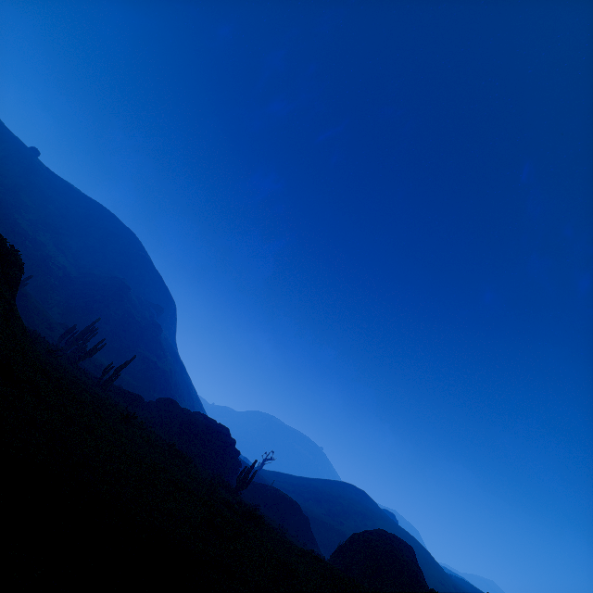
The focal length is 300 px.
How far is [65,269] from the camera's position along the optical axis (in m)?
71.5

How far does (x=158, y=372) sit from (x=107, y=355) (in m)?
12.4

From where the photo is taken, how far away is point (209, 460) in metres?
34.7

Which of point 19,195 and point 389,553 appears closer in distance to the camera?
point 389,553

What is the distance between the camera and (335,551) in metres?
23.8

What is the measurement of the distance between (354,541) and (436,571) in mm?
69144

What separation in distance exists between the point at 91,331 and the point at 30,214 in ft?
196

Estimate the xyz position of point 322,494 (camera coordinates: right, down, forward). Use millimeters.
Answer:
(6836, 51207, 76750)

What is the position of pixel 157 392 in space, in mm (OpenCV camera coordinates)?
(-31364, 21569, 66688)

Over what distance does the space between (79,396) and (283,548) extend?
30.4 ft

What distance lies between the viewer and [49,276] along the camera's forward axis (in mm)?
63781

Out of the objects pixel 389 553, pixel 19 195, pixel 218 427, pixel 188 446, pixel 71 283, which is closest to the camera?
pixel 389 553

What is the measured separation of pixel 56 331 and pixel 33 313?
13.8 feet

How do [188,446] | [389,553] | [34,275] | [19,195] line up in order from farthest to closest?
[19,195] → [34,275] → [188,446] → [389,553]

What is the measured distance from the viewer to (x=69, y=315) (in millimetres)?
60812

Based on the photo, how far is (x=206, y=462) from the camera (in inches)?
1345

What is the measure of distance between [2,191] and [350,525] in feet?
365

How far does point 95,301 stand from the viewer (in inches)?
2771

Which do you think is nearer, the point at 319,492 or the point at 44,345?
the point at 44,345

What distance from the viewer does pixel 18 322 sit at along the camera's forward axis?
29.4 ft

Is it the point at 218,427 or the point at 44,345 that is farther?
the point at 218,427

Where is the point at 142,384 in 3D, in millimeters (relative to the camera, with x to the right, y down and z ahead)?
(-32894, 18867, 63219)

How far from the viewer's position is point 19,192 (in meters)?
75.1
